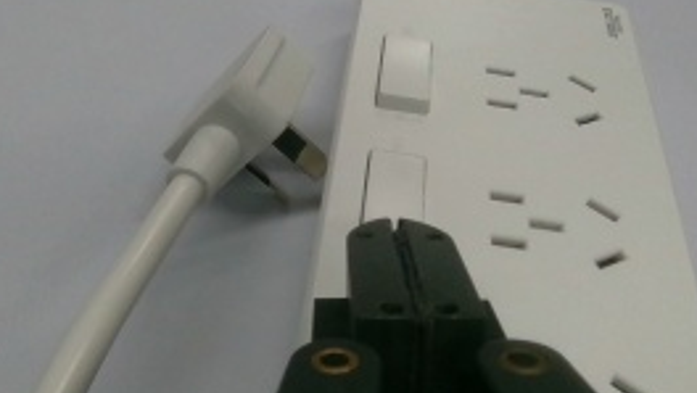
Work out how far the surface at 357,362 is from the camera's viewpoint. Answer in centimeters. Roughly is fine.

7 cm

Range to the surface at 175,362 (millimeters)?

129 mm

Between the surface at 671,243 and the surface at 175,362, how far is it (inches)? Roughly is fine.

5 in

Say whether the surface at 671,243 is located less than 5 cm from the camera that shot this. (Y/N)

N

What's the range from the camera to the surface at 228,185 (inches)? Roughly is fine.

6 in

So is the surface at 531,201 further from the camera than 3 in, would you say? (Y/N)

Y

